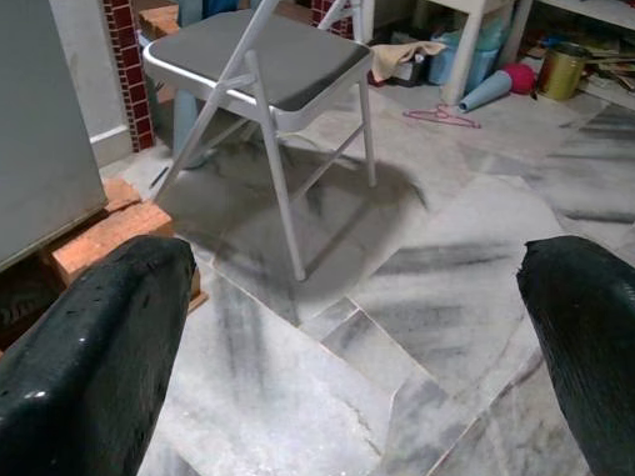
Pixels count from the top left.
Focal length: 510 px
Quick sanity check: the spot at pixel (449, 451) more than 2m out from the camera? Return a boolean.
false
Along the viewing direction, how far away is the spot at pixel (380, 247)? Use m.
1.156m
Tell me the distance from the viewpoint to the spot at pixel (294, 436). Use m.
0.840m
